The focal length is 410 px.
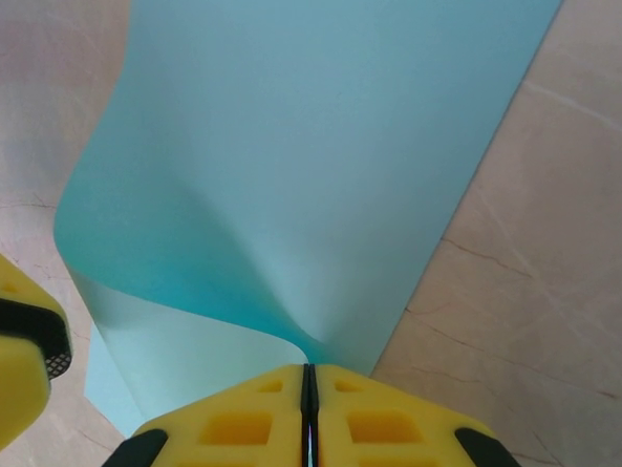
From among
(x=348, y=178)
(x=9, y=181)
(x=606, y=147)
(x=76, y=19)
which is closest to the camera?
(x=606, y=147)

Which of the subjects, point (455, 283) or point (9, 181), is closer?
point (455, 283)

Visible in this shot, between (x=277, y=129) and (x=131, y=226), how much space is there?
0.060 m

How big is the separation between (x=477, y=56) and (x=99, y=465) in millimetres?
204

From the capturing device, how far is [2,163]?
0.158 metres

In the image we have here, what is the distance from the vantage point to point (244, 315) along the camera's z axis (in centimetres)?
10.7

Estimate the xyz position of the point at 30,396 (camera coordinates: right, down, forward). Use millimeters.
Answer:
(-52, 30, 75)

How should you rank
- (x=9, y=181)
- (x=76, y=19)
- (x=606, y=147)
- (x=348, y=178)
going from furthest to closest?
(x=9, y=181)
(x=76, y=19)
(x=348, y=178)
(x=606, y=147)

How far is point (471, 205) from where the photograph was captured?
0.243ft

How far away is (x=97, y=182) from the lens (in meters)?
0.128

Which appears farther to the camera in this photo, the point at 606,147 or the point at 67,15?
the point at 67,15

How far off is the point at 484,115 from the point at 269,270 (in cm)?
5.7

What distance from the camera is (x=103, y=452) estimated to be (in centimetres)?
16.9

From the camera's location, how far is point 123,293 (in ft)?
0.435

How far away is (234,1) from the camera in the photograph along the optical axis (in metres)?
0.089

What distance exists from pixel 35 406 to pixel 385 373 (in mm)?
70

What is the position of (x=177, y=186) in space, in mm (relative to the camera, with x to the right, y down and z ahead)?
(-36, -13, 109)

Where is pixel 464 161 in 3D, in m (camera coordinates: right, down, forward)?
(0.027, -0.013, 0.073)

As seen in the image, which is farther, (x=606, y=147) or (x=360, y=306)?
(x=360, y=306)

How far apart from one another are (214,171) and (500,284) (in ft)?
0.226

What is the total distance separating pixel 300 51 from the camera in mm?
84

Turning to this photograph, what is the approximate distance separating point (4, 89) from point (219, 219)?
108mm

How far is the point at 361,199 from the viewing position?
3.33 inches
